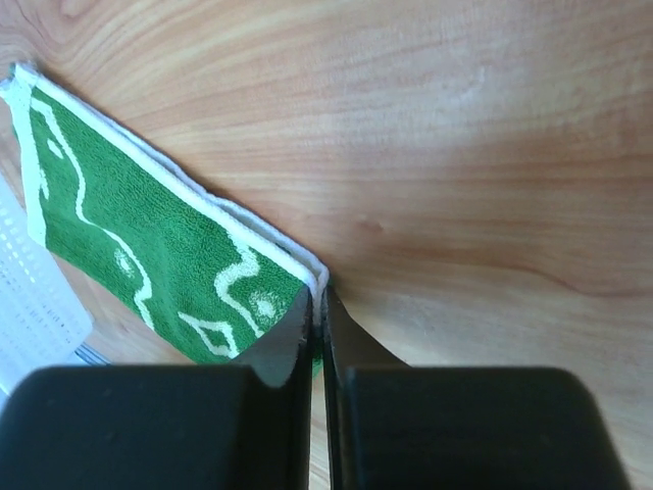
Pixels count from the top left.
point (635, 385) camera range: 9.6 centimeters
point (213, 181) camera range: 16.6 centimeters
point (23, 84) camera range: 20.1 centimeters
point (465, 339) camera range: 12.3 centimeters
